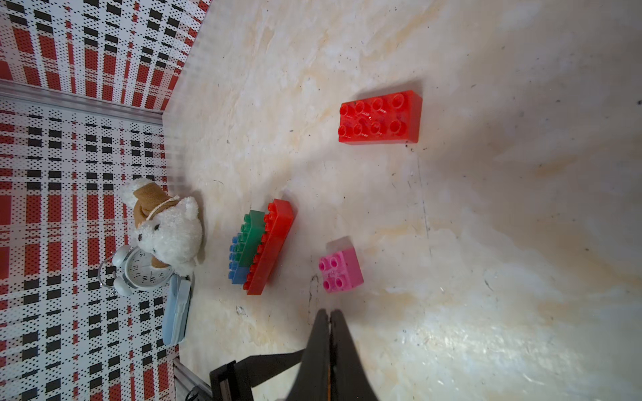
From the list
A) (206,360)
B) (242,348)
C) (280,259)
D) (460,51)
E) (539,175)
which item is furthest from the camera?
(206,360)

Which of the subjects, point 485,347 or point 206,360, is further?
point 206,360

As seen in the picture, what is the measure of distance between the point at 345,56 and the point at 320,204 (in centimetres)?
14.2

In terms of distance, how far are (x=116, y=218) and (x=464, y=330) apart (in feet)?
2.903

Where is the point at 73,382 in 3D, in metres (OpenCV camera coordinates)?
(-0.608, 0.420, 0.549)

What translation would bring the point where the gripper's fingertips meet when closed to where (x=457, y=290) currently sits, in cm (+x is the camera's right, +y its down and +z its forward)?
(9.4, 1.1, 6.2)

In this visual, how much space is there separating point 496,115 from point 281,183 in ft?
0.743

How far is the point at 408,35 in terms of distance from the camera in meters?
0.181

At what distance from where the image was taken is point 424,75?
0.565 feet

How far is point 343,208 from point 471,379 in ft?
0.497

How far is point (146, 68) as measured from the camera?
63.0 centimetres

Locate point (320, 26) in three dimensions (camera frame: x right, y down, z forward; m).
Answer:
(-0.003, -0.176, 0.248)

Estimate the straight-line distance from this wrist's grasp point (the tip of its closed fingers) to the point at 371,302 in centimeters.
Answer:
12.4

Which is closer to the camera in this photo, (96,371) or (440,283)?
(440,283)

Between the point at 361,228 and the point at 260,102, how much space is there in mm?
235

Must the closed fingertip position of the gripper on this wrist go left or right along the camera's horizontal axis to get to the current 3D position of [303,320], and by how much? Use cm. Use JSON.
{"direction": "left", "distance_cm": 2.4}

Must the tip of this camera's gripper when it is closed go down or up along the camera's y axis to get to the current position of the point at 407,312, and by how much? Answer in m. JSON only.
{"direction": "down", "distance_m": 0.036}

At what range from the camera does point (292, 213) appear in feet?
0.905

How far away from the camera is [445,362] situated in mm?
163

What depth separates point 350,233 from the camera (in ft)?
0.724

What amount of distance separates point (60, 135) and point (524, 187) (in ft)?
3.291

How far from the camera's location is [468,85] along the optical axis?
15.2cm

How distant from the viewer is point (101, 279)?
0.620m

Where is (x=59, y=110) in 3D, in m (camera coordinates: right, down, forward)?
(-0.752, -0.231, 0.639)

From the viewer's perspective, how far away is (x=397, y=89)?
18.8cm

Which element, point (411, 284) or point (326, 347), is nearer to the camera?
point (326, 347)

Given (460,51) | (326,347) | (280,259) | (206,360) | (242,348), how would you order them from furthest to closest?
(206,360), (242,348), (280,259), (460,51), (326,347)
